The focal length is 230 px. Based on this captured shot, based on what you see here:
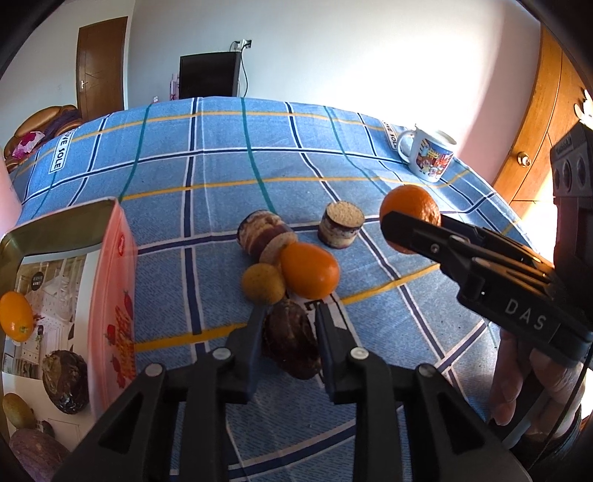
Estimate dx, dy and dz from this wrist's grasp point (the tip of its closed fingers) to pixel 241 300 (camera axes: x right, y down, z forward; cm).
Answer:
(-3.0, -0.5, 1.0)

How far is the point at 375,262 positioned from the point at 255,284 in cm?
10.9

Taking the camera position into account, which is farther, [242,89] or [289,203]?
[242,89]

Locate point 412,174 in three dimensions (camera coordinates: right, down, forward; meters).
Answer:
(0.237, -0.154, 0.373)

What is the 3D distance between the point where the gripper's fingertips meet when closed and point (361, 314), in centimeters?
5.4

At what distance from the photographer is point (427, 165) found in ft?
1.143

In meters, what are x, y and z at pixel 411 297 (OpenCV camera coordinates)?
(0.100, 0.036, 0.165)

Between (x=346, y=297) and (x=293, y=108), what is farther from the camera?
(x=293, y=108)

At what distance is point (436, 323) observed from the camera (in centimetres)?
15.2

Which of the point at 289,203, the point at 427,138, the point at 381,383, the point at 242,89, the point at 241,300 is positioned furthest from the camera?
the point at 242,89

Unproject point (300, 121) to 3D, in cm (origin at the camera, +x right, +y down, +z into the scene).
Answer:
(1.6, -21.8, 32.6)

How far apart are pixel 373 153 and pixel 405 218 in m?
0.319

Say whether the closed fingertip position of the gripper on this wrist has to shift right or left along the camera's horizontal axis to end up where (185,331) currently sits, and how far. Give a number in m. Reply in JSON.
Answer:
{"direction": "left", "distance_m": 0.061}

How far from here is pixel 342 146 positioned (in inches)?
13.57

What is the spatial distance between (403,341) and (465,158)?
1.133m

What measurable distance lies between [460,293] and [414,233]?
46 mm

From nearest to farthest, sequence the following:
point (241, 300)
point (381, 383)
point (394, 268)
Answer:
point (381, 383) → point (241, 300) → point (394, 268)

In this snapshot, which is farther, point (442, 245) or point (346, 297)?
point (346, 297)

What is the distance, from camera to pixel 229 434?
83 mm

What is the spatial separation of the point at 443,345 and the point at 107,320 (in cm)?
21.9

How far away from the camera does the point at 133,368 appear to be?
9.1 cm

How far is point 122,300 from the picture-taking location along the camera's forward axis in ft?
0.336

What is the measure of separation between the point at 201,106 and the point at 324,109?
0.721 feet

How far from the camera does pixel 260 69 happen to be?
45.32 inches

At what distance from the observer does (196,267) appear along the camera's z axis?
5.90 inches

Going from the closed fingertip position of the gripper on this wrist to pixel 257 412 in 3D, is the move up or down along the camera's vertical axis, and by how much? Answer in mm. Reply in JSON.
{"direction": "down", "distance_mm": 46}

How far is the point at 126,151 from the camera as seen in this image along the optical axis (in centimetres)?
22.6
